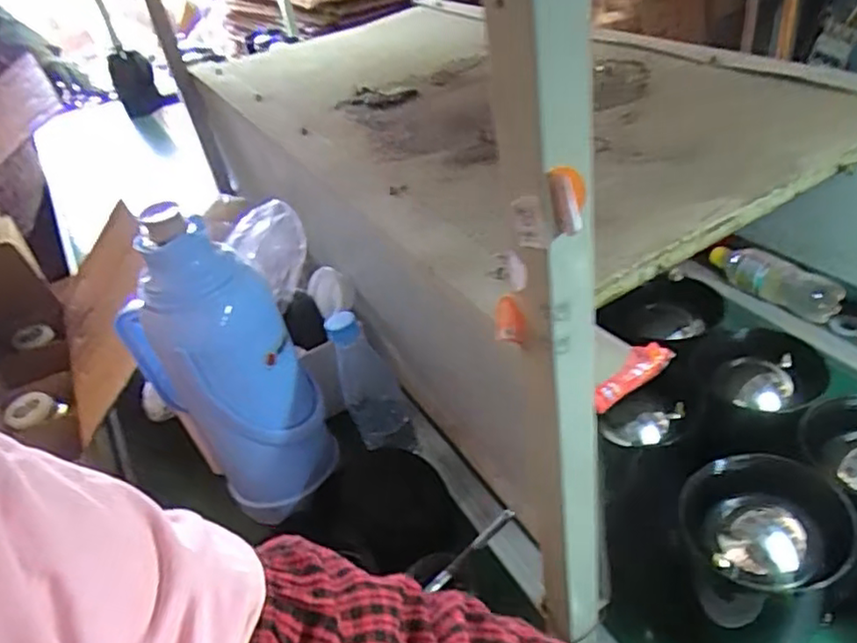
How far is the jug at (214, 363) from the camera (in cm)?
71.5
